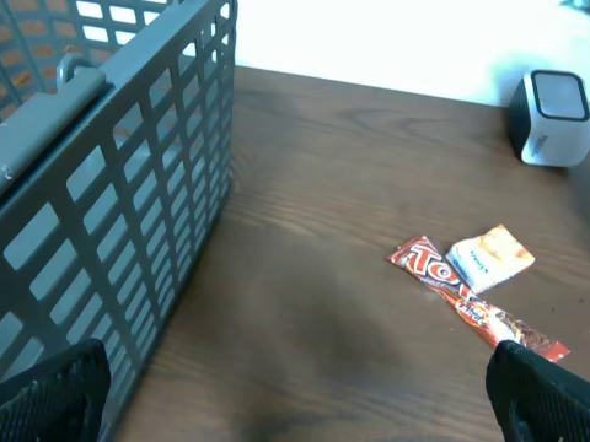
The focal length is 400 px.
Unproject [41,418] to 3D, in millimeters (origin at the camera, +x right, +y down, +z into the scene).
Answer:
(-48, 37, 75)

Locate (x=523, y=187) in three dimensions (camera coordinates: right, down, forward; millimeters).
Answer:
(301, -45, 523)

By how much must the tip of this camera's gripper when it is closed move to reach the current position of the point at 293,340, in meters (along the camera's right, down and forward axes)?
(-0.001, 0.078, 0.278)

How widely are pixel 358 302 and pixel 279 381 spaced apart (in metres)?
0.11

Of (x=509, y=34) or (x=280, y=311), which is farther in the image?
(x=509, y=34)

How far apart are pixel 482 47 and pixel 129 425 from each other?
64.9 centimetres

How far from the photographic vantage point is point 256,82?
657 mm

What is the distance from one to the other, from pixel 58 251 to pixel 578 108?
0.62m

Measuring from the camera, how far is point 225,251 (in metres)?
0.43

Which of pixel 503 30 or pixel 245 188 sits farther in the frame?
pixel 503 30

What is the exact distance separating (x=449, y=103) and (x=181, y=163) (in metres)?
0.51

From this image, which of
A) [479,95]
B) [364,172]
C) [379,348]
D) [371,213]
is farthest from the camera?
[479,95]

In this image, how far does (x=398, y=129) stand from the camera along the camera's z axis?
0.59m

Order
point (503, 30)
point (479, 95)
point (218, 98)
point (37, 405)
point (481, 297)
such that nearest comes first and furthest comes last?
point (37, 405), point (218, 98), point (481, 297), point (503, 30), point (479, 95)

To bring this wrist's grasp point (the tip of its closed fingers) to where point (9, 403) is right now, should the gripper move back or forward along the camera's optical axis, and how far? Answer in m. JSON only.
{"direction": "back", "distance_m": 0.028}

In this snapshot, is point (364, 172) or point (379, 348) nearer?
point (379, 348)

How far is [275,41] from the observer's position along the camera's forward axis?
25.61 inches

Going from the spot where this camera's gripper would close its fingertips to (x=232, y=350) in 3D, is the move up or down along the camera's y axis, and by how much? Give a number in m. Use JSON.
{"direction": "down", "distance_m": 0.085}

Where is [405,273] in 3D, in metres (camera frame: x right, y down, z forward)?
(0.117, 0.056, 0.426)

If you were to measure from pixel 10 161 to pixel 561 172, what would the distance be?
0.62 metres

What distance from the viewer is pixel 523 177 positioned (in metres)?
0.54

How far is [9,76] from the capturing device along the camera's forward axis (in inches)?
16.10

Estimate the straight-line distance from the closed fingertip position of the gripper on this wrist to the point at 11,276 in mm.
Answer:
106

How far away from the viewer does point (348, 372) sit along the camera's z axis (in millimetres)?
356

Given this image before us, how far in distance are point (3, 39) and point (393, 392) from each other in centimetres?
50.1

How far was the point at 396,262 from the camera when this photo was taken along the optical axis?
1.388 ft

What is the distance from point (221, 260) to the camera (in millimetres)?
427
